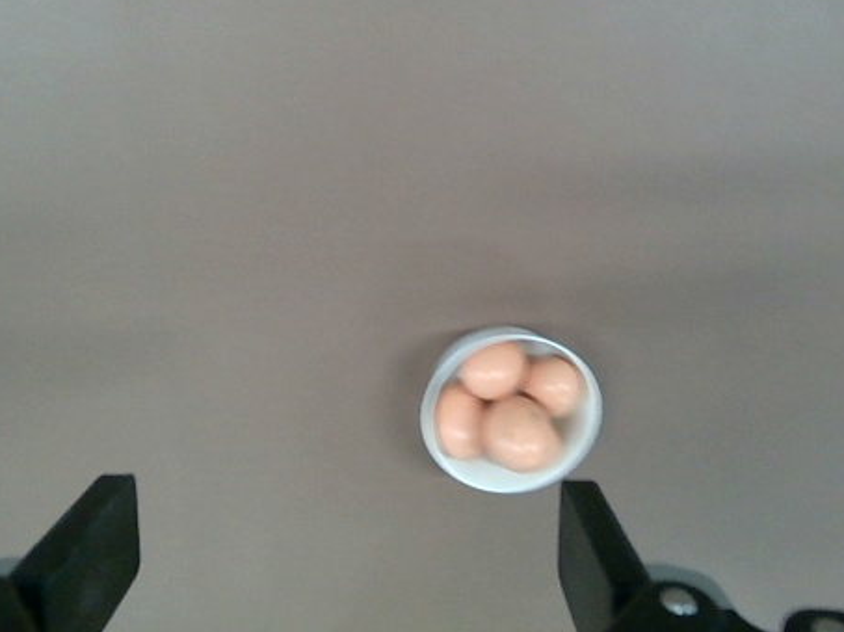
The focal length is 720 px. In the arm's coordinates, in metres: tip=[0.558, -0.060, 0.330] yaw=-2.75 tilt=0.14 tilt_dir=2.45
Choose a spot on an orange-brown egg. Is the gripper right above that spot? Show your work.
Orange-brown egg: at (553, 380)
Spot straight below the gripper: (349, 207)
Offset right in the image ~ 0.134 m
Offset up in the image ~ -0.114 m
Image right, in the arm's axes = (cos(yaw), sin(yaw)) = (cos(-2.75), sin(-2.75)) = (-0.924, -0.382)
Image up, in the arm's axes = (-sin(yaw), cos(yaw)) = (0.382, -0.924)
Move = offset right * image right + offset up * image up = 0.134 * (-0.924, -0.382) + (-0.114) * (0.382, -0.924) = (-0.167, 0.054) m
Target = tip + move = (0.558, -0.060) + (-0.167, 0.054) = (0.391, -0.006) m
Length of the move = sqrt((-0.167)**2 + 0.054**2) = 0.176 m
Lined up (within 0.02 m)? 0.176 >= 0.02, so no
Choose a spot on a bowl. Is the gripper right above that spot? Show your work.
Bowl: at (478, 473)
Spot straight below the gripper: (349, 207)
Offset right in the image ~ 0.085 m
Offset up in the image ~ -0.183 m
Image right, in the arm's axes = (cos(yaw), sin(yaw)) = (cos(-2.75), sin(-2.75)) = (-0.924, -0.382)
Image up, in the arm's axes = (-sin(yaw), cos(yaw)) = (0.382, -0.924)
Move = offset right * image right + offset up * image up = 0.085 * (-0.924, -0.382) + (-0.183) * (0.382, -0.924) = (-0.148, 0.137) m
Target = tip + move = (0.558, -0.060) + (-0.148, 0.137) = (0.410, 0.077) m
Length of the move = sqrt((-0.148)**2 + 0.137**2) = 0.202 m
Lined up (within 0.02 m)? 0.202 >= 0.02, so no
